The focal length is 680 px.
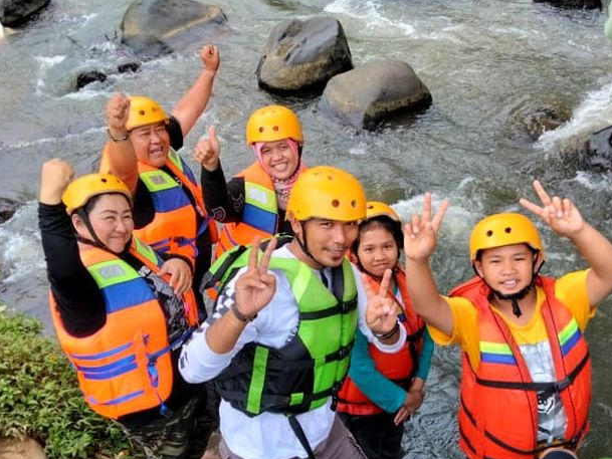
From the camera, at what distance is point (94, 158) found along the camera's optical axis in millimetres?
9511

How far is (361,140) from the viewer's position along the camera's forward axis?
9259 mm

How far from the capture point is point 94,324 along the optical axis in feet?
10.8

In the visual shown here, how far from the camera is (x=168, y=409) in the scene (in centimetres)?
360

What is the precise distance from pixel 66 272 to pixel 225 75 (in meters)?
8.91

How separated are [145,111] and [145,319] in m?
1.57

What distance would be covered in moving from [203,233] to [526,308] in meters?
2.26

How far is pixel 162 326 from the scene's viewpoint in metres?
3.50

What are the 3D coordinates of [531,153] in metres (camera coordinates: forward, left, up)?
(8.54, -2.82, 0.96)

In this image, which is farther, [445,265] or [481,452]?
[445,265]

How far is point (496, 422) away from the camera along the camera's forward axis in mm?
3359

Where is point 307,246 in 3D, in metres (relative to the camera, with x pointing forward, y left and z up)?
(3.03, 0.00, -0.08)

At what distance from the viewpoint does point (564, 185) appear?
311 inches

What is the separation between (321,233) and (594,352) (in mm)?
3709

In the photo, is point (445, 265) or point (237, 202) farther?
point (445, 265)

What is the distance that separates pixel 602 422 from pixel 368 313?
3017mm

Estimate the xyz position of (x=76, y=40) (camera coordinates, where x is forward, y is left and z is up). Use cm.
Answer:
(1347, 452, 373)

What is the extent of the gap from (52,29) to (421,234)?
43.2 feet

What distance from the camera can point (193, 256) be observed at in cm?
457

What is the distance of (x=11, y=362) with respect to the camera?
4260mm

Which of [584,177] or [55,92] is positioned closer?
[584,177]

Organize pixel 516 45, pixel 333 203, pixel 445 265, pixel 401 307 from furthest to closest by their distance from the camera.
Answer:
pixel 516 45, pixel 445 265, pixel 401 307, pixel 333 203

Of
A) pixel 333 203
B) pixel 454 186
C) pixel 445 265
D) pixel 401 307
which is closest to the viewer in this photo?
pixel 333 203
